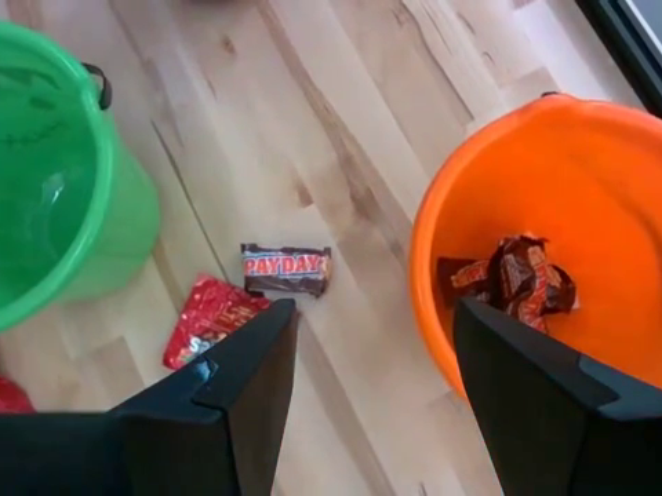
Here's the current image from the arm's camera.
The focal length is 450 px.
point <338, 130> distance from viewpoint:
14.1 in
the brown PayDay bar at <287, 269> distance to camera:
12.8 in
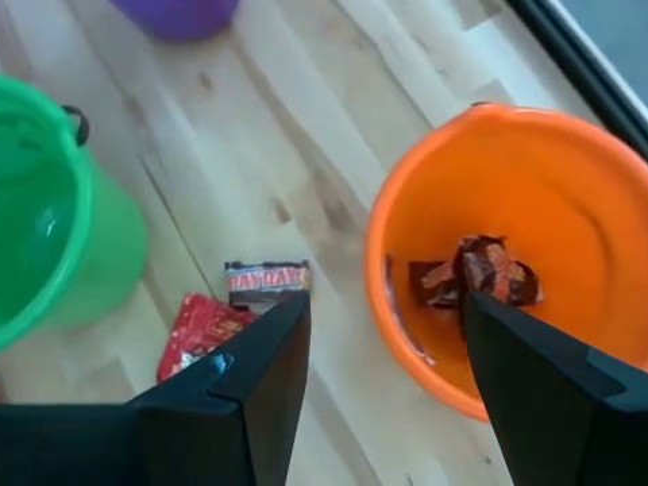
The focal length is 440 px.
the red packet at <197, 331> distance from viewpoint:
14.0 in
point <571, 53> distance to camera:
14.1 in
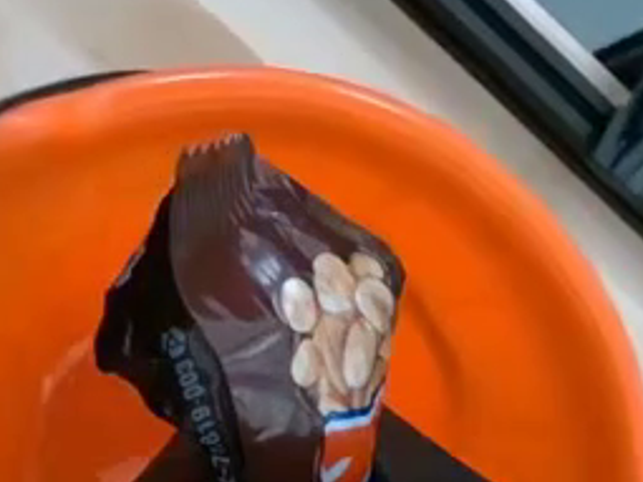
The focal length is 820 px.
the dark brown candy bar at <255, 359> distance from viewpoint:
3.1 in
point <518, 29> distance to camera:
12.5 in
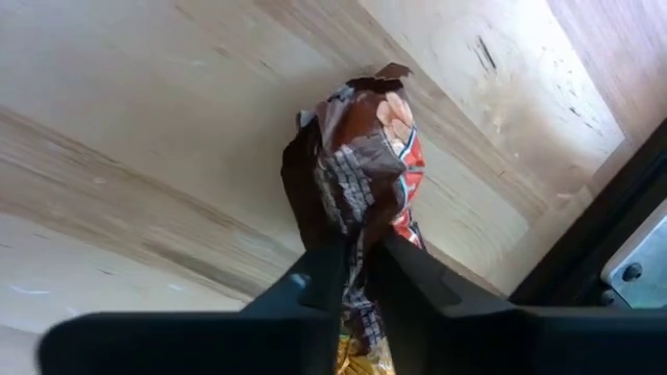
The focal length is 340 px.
the brown-and-red candy wrapper at <357, 172> distance from viewpoint:
3.5 in
point <176, 90> distance to camera:
3.5 in
